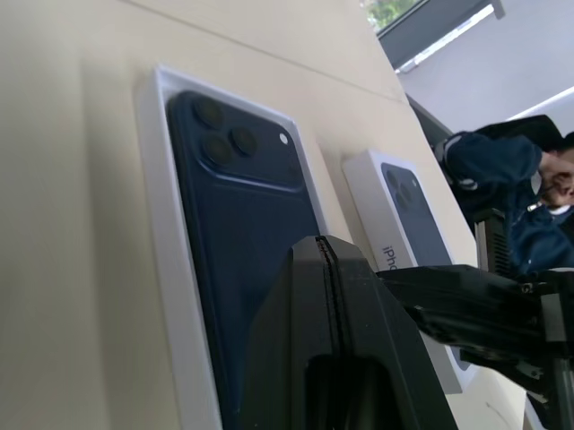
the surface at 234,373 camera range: 11.5 cm
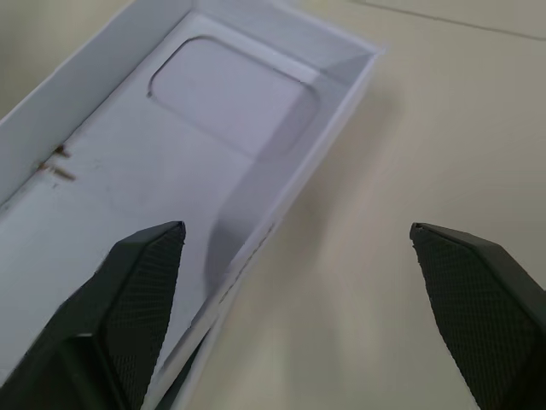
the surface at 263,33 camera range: 18.0 cm
